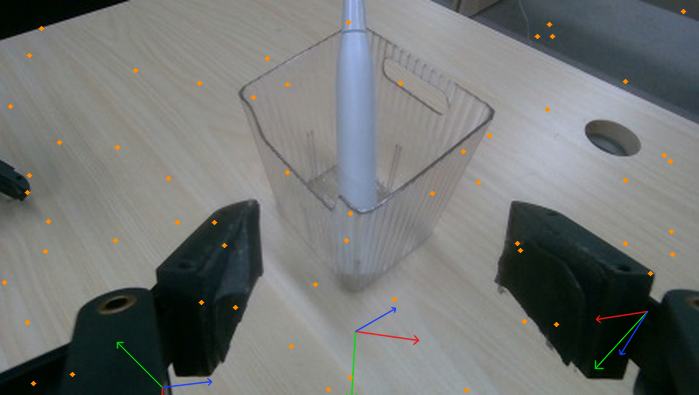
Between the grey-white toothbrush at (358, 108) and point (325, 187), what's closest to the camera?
the grey-white toothbrush at (358, 108)

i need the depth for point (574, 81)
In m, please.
about 0.390 metres

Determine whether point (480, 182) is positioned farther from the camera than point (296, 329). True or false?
true

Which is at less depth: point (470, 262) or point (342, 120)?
point (342, 120)

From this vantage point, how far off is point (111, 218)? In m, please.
about 0.271 metres

